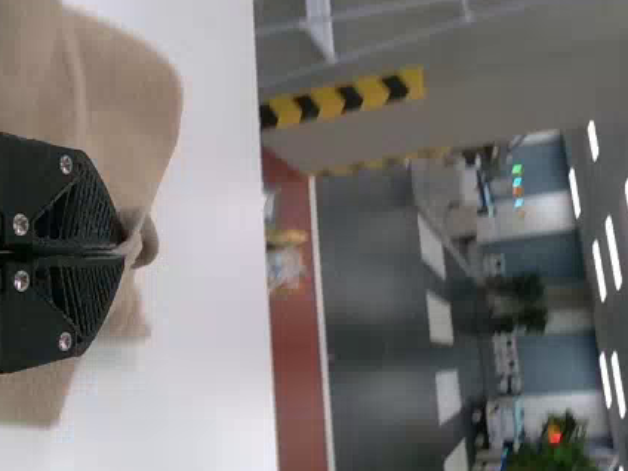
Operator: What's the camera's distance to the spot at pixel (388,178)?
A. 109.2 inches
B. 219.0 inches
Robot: B. 219.0 inches
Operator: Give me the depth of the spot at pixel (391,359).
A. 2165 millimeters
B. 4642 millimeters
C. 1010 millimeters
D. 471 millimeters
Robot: B. 4642 millimeters
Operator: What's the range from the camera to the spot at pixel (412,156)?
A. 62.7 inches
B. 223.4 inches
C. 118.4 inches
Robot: C. 118.4 inches
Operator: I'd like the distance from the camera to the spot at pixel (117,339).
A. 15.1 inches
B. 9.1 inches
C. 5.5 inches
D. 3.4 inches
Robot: A. 15.1 inches
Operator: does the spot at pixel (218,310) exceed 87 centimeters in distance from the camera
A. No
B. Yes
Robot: A. No
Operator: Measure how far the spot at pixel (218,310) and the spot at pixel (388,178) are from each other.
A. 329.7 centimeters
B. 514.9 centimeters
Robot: B. 514.9 centimeters
